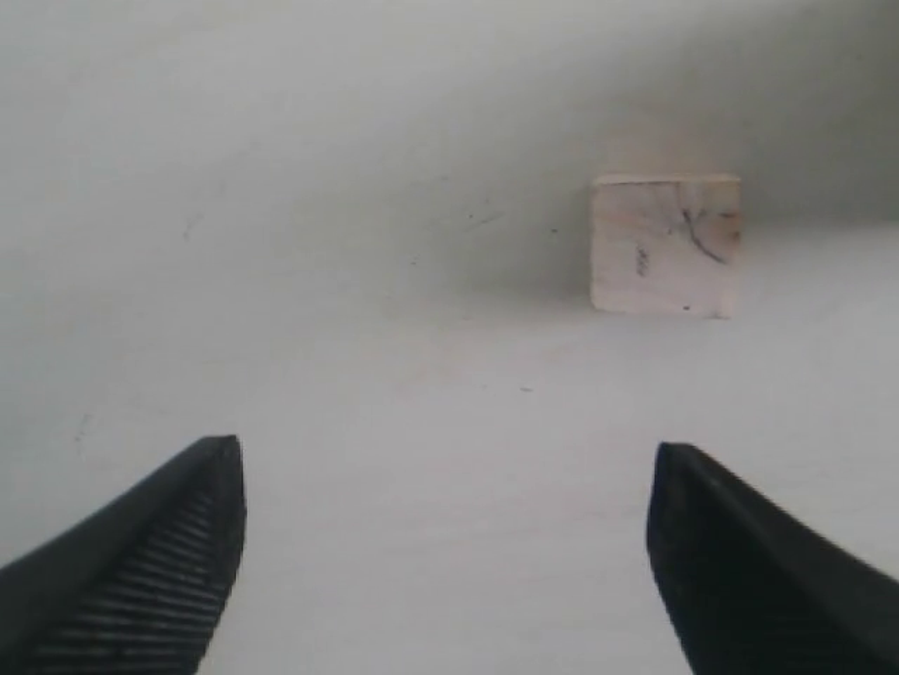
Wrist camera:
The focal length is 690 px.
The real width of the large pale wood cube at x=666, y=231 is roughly 3.9 centimeters.
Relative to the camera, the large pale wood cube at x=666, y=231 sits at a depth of 19.6 centimeters.
